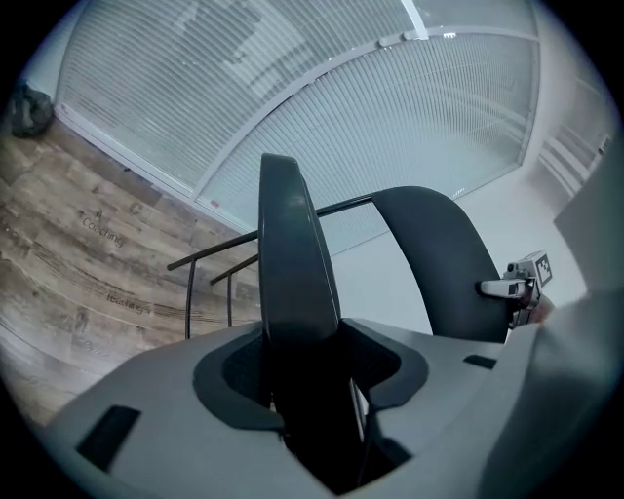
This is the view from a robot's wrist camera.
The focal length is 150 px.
distance camera the spot at 441,261
Report lengths in centimeters. No need to be exact. Format: JSON Answer: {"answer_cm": 23}
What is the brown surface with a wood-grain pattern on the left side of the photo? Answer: A wood-look floor
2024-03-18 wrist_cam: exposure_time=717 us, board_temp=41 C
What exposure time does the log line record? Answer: The log line records an exposure time of 717 us.
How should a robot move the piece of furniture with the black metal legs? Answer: Grip it firmly by a solid part of its frame and move it slowly so it doesn't tip or scrape the floor.
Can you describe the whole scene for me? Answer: This is a fisheye indoor view with dark gripper parts and a grey housing in the foreground. Behind them are a piece of furniture with a dark curved panel and thin black metal legs, a wood-look floor and large ribbed panels in pale frames. A small device with a black-and-white square marker is on the right, and a dark bundle sits in the far left corner.
